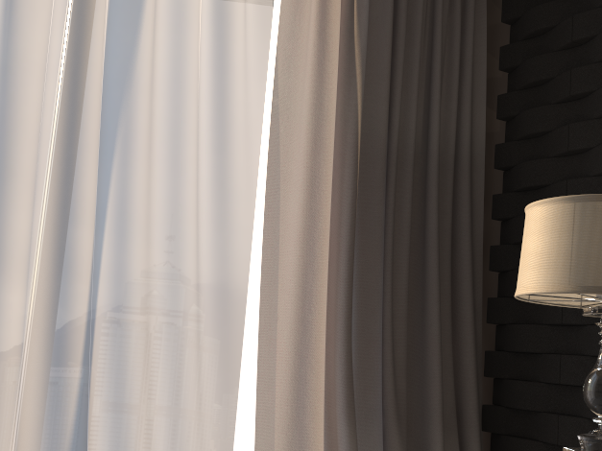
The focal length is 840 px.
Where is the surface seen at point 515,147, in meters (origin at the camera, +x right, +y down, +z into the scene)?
(0.81, -0.30, 3.20)

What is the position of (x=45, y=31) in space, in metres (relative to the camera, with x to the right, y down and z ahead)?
(-0.71, -0.54, 2.38)

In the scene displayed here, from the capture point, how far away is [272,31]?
2.89 meters

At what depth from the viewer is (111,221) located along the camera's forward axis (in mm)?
2532

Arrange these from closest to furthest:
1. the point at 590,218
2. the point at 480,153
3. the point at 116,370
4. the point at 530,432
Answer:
the point at 590,218, the point at 116,370, the point at 530,432, the point at 480,153

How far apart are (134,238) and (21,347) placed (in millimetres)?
450

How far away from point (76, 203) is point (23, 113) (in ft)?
0.93

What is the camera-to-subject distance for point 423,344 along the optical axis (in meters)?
3.04

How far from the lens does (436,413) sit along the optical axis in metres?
2.93

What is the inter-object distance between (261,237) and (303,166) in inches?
11.5

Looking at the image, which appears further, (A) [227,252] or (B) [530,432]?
(B) [530,432]

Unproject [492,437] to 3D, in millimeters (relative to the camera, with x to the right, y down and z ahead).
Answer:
(709, 787, 3122)

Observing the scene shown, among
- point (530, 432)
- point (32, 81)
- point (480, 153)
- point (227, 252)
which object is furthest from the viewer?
point (480, 153)

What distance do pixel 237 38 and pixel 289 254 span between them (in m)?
0.73

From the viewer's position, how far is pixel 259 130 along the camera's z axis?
112 inches

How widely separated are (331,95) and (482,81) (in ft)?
2.64

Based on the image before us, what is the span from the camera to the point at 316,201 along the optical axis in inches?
113

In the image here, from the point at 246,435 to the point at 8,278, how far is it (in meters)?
0.92

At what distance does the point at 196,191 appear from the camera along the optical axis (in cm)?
265

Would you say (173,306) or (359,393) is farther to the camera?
(359,393)

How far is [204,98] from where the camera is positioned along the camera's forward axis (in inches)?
109

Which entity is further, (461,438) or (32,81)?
(461,438)

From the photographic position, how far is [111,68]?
257cm
